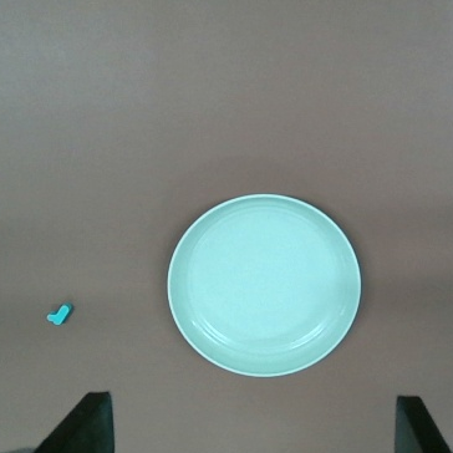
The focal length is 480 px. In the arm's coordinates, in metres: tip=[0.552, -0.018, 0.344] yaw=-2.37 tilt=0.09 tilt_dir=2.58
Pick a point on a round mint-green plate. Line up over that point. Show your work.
Round mint-green plate: at (264, 271)
Going straight down, the gripper lands at: (269, 220)
Offset right in the picture ≈ -0.006 m
Offset up in the picture ≈ -0.056 m
Picture right, in the arm's axes = (cos(yaw), sin(yaw)) = (cos(-2.37), sin(-2.37)) = (-0.717, -0.697)
Picture up, in the arm's axes = (-sin(yaw), cos(yaw)) = (0.697, -0.717)
Move = offset right · picture right + offset up · picture up = -0.006 · (-0.717, -0.697) + (-0.056) · (0.697, -0.717) = (-0.035, 0.044) m
Goal = tip + move = (0.552, -0.018) + (-0.035, 0.044) = (0.517, 0.026) m
Distance to move = √((-0.035)² + 0.044²) = 0.056 m
Lined up before moving (within 0.02 m)? 0.056 ≥ 0.02, so no
